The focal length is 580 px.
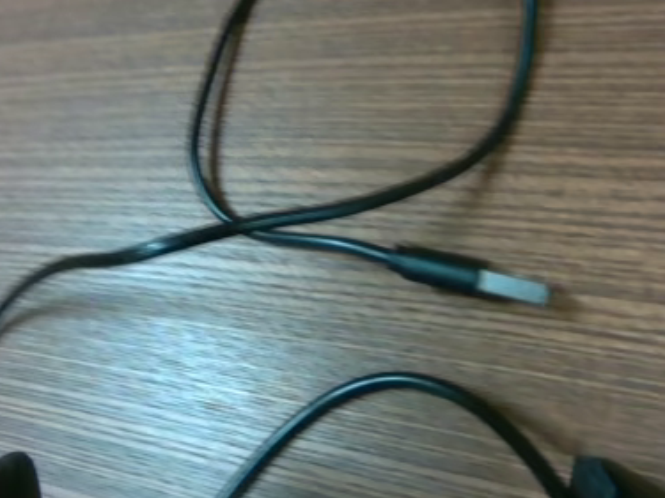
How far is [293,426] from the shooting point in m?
0.13

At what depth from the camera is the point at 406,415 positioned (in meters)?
0.12

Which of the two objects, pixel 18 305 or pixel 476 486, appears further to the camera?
pixel 18 305

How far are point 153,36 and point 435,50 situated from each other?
0.09 m

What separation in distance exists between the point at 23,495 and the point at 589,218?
0.12 m

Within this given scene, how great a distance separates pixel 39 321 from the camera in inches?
6.43

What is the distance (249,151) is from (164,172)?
27 millimetres

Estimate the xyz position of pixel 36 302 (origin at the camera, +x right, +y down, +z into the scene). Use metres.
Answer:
(-0.088, 0.016, 0.166)

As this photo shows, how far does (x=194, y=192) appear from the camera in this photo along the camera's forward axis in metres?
0.16

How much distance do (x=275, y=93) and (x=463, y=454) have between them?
0.10 metres

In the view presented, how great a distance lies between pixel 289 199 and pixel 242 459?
66mm

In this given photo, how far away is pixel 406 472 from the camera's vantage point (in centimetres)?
12.2

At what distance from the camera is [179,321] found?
14.9 centimetres

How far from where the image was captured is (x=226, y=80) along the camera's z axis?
0.551 ft

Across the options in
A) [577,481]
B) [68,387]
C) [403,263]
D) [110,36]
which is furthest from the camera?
[110,36]

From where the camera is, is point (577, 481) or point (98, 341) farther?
point (98, 341)

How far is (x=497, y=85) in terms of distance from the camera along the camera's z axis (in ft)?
0.47

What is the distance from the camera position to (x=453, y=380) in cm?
12.5

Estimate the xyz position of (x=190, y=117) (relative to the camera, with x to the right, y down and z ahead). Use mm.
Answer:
(-41, -38, 168)

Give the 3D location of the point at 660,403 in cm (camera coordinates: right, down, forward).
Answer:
(6.4, 3.0, 11.2)

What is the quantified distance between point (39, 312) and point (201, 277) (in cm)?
5.4

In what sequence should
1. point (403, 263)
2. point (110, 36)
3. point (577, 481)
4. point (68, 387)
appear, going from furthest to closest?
point (110, 36) → point (68, 387) → point (403, 263) → point (577, 481)
